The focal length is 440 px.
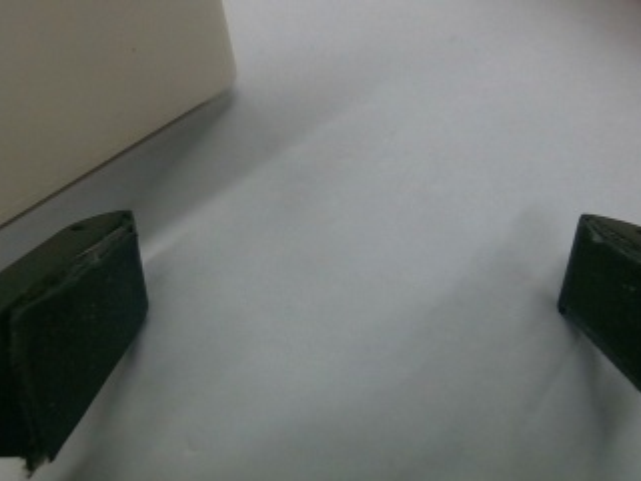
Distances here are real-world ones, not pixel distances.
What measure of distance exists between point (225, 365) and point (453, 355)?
0.05 meters

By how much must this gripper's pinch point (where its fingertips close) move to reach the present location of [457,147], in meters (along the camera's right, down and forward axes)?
(0.025, -0.027, 0.003)

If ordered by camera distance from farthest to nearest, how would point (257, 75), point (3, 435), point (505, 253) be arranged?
1. point (257, 75)
2. point (505, 253)
3. point (3, 435)

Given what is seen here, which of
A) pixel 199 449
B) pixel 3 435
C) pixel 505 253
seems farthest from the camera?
pixel 505 253

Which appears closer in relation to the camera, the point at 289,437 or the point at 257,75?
the point at 289,437

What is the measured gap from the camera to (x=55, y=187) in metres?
0.10

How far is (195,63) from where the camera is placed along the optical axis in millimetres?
104

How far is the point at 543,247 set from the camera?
0.326 feet

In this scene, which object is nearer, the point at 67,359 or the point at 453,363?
the point at 67,359

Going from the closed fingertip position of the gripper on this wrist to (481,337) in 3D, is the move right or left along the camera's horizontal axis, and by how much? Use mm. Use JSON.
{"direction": "right", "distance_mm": 24}

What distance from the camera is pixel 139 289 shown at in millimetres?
83

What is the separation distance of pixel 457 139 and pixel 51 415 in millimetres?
106

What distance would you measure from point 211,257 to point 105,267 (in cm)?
3.0

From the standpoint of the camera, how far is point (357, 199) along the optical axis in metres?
0.11

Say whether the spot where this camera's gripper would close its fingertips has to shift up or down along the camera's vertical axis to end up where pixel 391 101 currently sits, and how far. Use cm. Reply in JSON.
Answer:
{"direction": "up", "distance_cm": 4.1}

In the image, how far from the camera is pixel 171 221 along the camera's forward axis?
9.8 cm

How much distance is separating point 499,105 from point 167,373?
0.356 feet

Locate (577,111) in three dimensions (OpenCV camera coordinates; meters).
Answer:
(0.072, -0.036, 0.121)

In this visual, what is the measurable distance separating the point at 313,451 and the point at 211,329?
0.03 meters

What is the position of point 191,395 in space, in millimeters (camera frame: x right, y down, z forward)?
(-25, 30, 83)

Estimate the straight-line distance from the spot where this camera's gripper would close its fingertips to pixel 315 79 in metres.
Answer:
0.05

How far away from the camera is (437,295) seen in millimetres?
98

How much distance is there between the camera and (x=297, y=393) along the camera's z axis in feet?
0.28

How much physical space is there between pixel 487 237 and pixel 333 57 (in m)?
0.07

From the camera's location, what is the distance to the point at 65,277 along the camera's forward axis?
0.210 ft

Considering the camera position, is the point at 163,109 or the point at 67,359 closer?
the point at 67,359

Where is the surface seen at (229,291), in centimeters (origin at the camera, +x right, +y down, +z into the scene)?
(-2.0, 1.1, 9.8)
